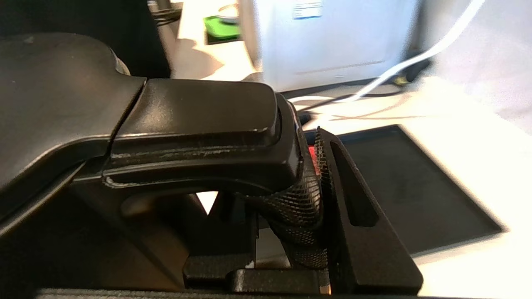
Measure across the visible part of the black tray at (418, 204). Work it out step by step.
Physical size ≈ 23.7 cm
Opposite edges: (347, 133), (459, 244)
Apparent size = √((459 - 347)² + (244 - 133)²) = 158 px
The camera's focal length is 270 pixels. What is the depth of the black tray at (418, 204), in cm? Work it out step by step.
Distance = focal length × physical size / apparent size = 270 × 23.7 / 158 = 40.5 cm
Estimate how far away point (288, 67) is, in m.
0.580
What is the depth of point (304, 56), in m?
0.572
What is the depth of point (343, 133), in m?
0.542
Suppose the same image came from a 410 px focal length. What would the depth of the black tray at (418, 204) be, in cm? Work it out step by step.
Distance = focal length × physical size / apparent size = 410 × 23.7 / 158 = 61.5 cm
